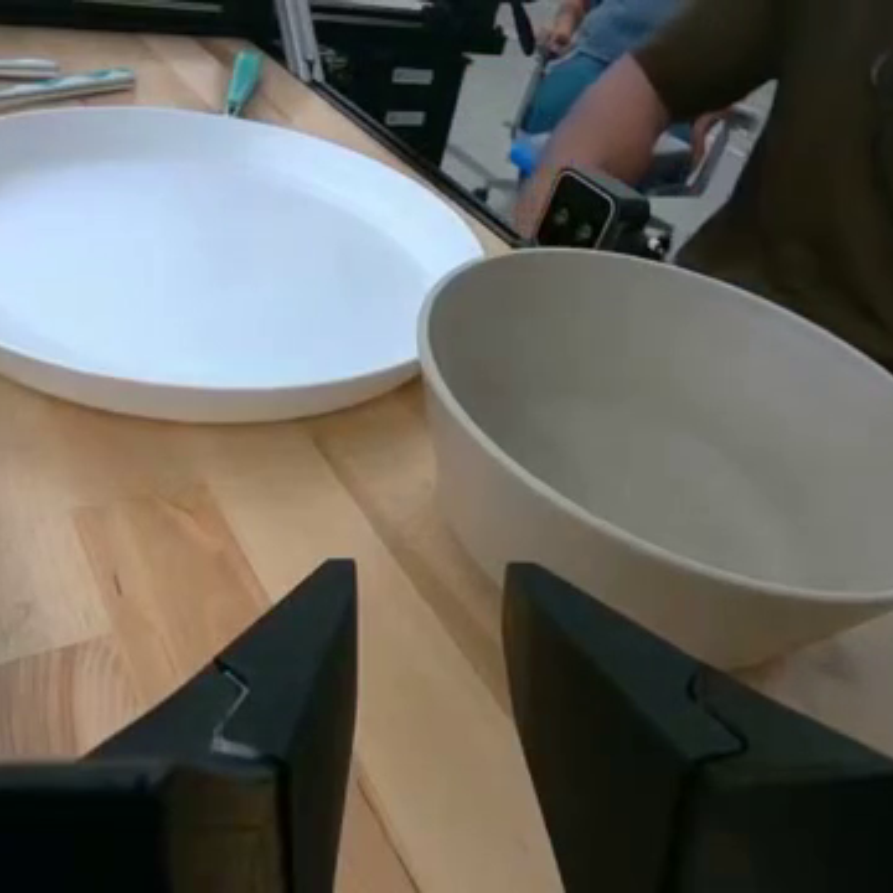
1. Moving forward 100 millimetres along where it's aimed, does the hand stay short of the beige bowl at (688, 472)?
yep
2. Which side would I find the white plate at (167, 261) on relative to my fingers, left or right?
left
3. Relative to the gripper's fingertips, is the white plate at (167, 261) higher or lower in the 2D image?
higher
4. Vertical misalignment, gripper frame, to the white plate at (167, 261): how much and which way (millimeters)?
12 up
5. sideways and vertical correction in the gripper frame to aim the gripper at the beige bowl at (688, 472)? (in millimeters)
116 right / 57 down
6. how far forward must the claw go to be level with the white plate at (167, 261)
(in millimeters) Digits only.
286
